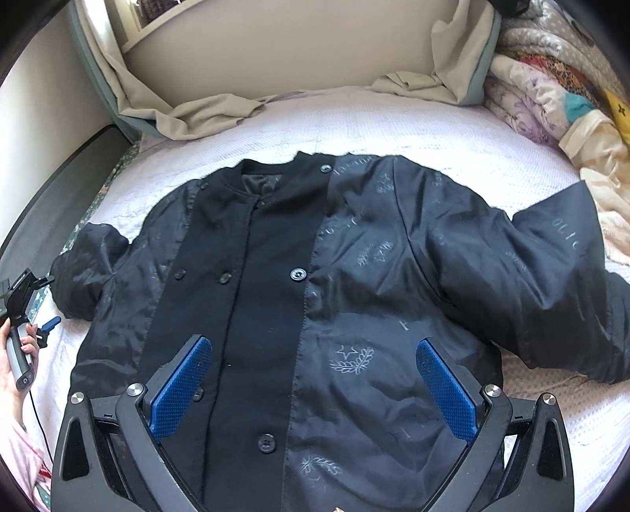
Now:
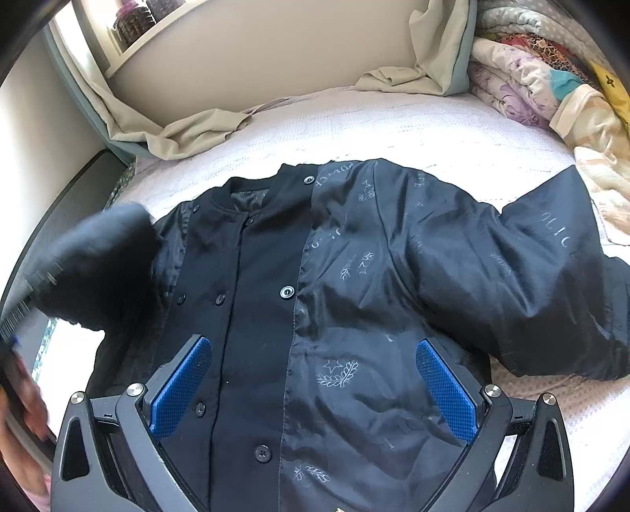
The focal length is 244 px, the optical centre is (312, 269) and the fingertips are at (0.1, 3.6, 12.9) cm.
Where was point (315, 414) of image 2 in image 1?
[329, 400]
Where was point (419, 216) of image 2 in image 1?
[437, 212]
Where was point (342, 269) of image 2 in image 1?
[359, 256]
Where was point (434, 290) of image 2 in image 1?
[455, 280]
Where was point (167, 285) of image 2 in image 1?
[165, 258]
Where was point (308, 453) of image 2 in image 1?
[318, 443]
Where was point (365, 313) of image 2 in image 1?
[382, 300]
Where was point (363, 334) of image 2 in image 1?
[379, 321]
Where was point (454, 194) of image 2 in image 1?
[470, 196]
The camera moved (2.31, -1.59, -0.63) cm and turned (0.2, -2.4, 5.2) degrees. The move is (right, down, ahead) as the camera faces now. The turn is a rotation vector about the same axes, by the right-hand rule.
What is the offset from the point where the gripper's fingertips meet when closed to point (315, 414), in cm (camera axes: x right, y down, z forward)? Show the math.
Match in image 1: (329, 400)
Lens distortion: large, but it mostly cancels out here
Corrected for the turn = (329, 400) rotated by (-0.2, 2.4, -5.2) degrees = (351, 399)
Disparity in x = 351 - 315 = 36 px
Pixels from centre = 351 - 312 = 39 px
Depth = (focal length * move right - pixels from centre * move ahead) / disparity = (244 * 2.31 - 39 * (-0.63)) / 36 = (563.64 - (-24.57)) / 36 = 588.21 / 36 = 16.3 cm
Right of the camera ~ 0.3 cm
Down from the camera ~ 11.1 cm
From the fingertips = (right, down, depth) - fingertips = (0.3, 11.1, 16.3) - (0.1, 3.6, 12.9) = (0.2, 7.5, 3.4) cm
Is that point where the fingertips would close? no
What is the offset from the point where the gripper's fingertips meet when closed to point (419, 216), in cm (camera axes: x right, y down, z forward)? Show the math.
Match in image 1: (437, 212)
Lens distortion: too large to triangulate
Depth by eye ~ 21.3 cm
Right of the camera ~ 10.3 cm
Down from the camera ~ -5.1 cm
From the fingertips = (right, down, depth) - fingertips = (10.3, -5.1, 21.3) - (0.1, 3.6, 12.9) = (10.2, -8.7, 8.4) cm
Is that point where the fingertips would close? no
